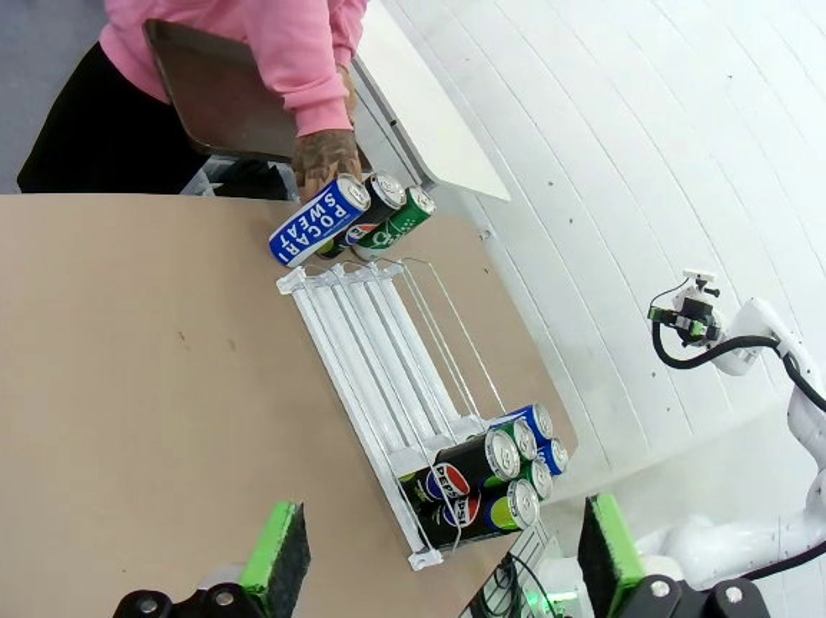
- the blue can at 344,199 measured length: 5.3 in
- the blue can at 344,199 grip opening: 2.0 in
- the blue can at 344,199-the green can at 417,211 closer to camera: the blue can
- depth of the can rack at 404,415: 26.0 in
